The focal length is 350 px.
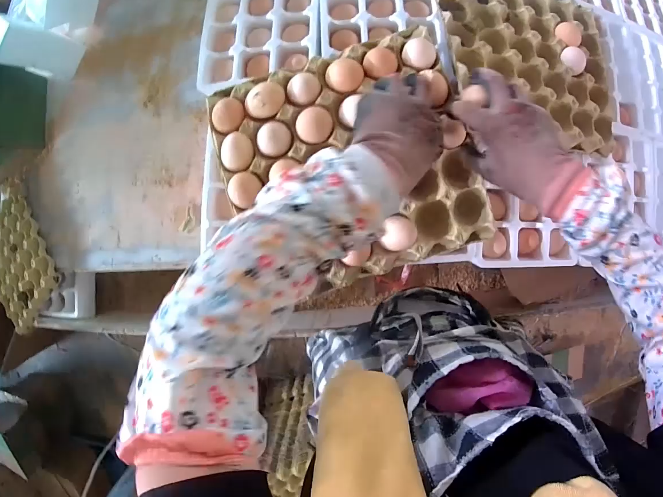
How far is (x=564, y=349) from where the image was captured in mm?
1279

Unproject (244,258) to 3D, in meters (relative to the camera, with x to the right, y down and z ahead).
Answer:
(-0.057, 0.007, 0.225)

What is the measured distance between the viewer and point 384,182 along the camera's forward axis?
0.881ft

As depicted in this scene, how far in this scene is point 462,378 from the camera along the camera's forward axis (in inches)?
10.01

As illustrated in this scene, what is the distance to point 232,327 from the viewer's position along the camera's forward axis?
0.688 ft

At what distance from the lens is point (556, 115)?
0.392m

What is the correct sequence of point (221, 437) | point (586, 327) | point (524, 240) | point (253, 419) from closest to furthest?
point (221, 437)
point (253, 419)
point (524, 240)
point (586, 327)

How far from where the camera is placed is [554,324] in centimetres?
134.2

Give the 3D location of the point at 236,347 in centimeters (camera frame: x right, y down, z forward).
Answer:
(-6.1, 6.1, 20.8)

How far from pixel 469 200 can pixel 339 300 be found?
14.35 inches

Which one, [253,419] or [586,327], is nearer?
[253,419]

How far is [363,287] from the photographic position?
70.0cm

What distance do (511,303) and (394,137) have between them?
0.454 metres

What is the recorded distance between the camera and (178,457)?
0.491ft

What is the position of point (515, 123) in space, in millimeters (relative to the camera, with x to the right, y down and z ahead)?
(154, -109, 257)

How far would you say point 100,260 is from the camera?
23.01 inches

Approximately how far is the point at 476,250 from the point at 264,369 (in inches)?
41.29

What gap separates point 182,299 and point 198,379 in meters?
0.056

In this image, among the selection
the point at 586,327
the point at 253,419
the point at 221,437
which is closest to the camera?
the point at 221,437

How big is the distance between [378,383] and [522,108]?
26.4 cm

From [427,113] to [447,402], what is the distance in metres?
0.246
